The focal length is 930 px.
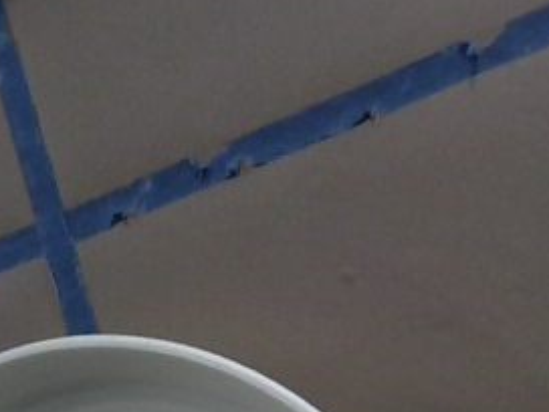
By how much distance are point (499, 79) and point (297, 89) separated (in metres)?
0.054

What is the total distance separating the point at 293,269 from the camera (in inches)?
9.80

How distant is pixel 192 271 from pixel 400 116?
0.071m

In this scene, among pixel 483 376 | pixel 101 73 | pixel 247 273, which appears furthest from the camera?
pixel 101 73

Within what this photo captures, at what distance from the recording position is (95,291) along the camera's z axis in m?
0.269

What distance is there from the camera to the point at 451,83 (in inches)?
9.46

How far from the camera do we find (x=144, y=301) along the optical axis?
0.263 metres

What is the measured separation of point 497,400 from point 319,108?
0.294 ft

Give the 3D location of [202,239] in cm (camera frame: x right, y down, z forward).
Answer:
(-2.0, 0.9, 25.9)

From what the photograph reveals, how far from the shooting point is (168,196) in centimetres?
26.5

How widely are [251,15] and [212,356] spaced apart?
94 millimetres

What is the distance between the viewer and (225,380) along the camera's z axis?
0.775 ft

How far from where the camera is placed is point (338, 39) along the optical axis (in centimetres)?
25.3

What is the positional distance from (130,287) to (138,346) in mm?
28

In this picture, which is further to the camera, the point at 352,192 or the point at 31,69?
the point at 31,69

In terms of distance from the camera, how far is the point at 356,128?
24.8 centimetres

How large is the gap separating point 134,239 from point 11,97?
5.9 centimetres

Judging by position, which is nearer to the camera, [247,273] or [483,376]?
[483,376]

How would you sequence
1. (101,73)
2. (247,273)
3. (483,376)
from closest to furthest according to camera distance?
(483,376)
(247,273)
(101,73)

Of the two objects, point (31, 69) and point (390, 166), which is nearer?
point (390, 166)

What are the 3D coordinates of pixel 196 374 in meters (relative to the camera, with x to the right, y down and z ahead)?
(-0.020, 0.043, 0.239)

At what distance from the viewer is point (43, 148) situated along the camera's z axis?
281mm

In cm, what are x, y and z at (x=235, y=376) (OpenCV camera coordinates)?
(-1.0, 4.3, 23.4)
